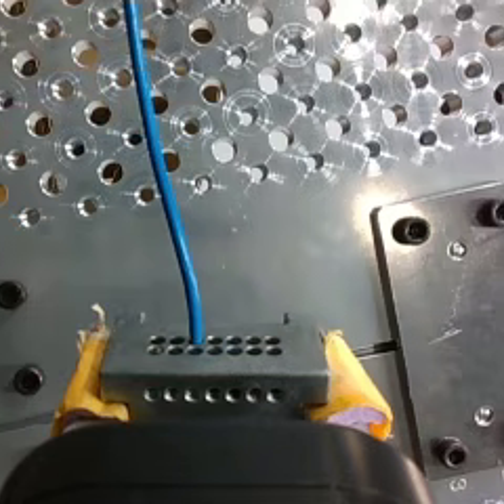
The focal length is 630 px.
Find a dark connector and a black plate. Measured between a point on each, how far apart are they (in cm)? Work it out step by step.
Dark connector: at (219, 353), depth ≈ 11.5 cm
Black plate: at (469, 324), depth ≈ 22.4 cm
Offset in the image plane ≈ 9.1 cm
Depth offset = 22.4 - 11.5 = 10.9 cm
Total distance = √(offset in the image plane² + depth offset²) = √(9.1² + 10.9²) = 14.2 cm
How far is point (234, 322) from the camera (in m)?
0.22
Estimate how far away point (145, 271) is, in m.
0.22
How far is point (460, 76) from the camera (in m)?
0.22
